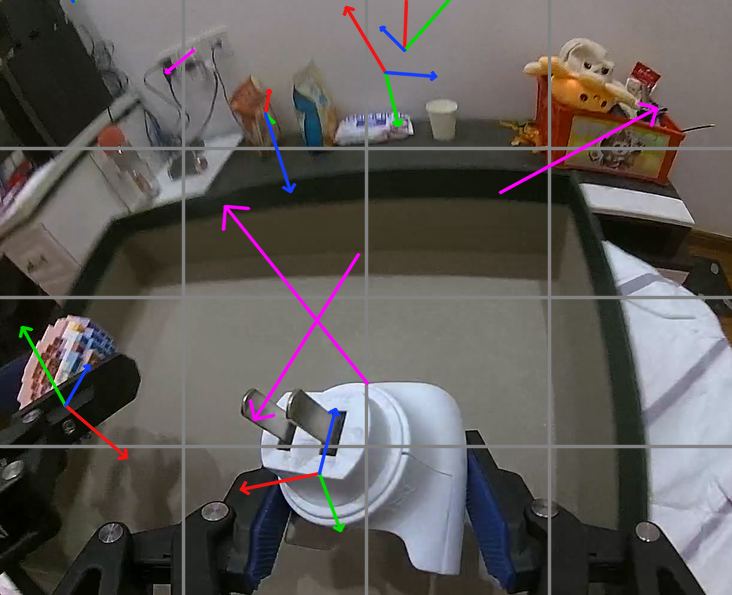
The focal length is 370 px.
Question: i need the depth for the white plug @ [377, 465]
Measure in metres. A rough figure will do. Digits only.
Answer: 0.07

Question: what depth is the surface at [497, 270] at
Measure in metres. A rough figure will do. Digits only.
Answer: 0.18

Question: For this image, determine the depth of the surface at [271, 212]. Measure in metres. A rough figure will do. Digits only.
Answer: 0.19

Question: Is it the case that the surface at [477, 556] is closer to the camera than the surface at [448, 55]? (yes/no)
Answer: Yes.

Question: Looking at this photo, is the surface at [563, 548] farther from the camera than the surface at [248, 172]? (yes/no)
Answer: No.

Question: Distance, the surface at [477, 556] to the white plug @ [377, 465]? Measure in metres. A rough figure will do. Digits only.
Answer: 0.08

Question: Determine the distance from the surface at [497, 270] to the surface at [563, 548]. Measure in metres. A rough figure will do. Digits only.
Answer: 0.15

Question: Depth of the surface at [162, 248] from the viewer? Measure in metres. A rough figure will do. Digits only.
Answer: 0.22

